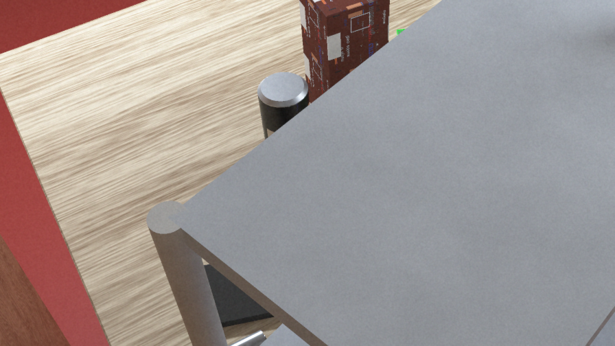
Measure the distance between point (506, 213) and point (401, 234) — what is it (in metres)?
0.050

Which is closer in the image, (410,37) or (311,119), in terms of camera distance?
(311,119)

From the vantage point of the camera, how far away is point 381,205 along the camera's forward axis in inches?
13.65

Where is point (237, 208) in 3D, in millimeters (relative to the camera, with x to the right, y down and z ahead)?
(-34, 17, 351)

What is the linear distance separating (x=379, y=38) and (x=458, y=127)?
0.421 metres

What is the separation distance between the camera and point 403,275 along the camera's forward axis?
320 millimetres

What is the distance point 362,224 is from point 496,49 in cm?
14.6

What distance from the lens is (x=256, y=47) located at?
1012mm

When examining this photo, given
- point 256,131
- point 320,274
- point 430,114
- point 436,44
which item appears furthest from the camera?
point 256,131

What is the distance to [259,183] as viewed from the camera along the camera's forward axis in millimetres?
361

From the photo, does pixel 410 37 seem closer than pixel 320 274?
No

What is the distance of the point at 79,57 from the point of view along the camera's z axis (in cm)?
102.3

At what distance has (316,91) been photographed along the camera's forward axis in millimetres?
855

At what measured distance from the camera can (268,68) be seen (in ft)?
3.217

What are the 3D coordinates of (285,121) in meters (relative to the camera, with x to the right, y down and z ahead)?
(-0.022, -0.054, 0.756)

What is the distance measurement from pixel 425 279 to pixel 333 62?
0.488 metres

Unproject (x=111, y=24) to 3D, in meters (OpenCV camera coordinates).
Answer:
(-0.287, -0.217, 1.069)

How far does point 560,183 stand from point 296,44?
70.0 centimetres

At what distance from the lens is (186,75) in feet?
3.222

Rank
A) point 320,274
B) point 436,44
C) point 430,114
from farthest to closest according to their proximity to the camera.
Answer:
point 436,44, point 430,114, point 320,274

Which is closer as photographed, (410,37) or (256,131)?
(410,37)

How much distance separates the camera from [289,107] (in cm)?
74.3
